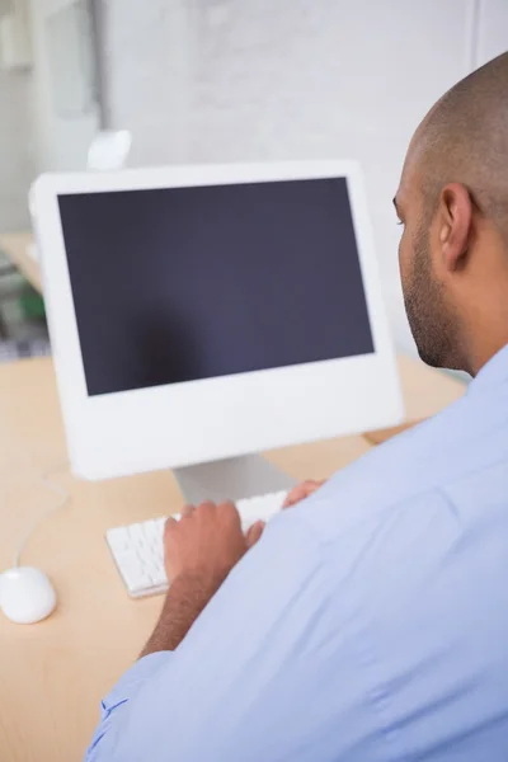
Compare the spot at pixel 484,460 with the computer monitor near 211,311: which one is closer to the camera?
spot at pixel 484,460
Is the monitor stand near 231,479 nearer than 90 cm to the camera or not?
No.
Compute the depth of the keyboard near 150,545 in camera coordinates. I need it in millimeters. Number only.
1577
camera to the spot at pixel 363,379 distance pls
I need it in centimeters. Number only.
170.7
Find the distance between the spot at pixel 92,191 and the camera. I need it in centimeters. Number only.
157.0
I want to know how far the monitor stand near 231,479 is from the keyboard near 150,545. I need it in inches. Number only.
7.8
